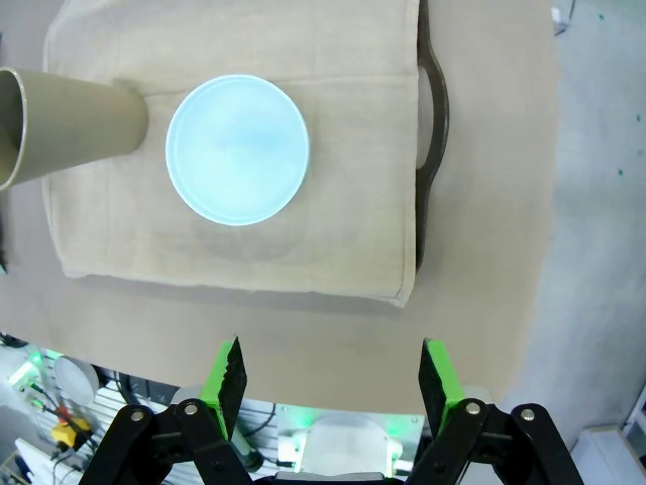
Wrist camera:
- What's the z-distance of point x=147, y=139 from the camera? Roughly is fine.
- 32 cm from the camera.
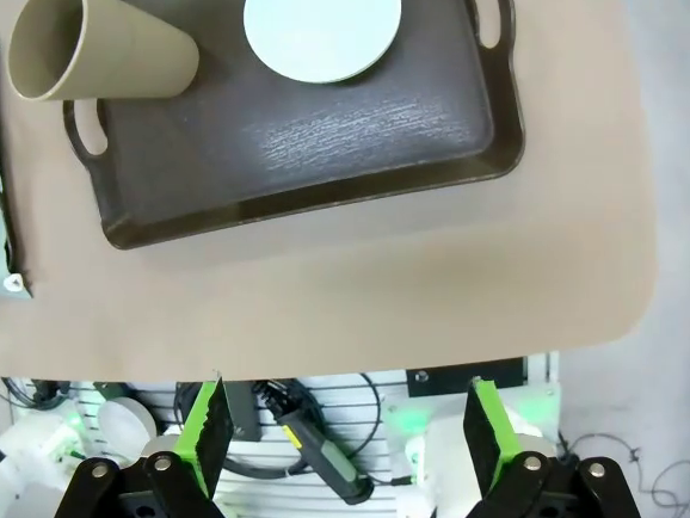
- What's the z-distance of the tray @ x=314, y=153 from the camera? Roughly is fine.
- 35 cm from the camera.
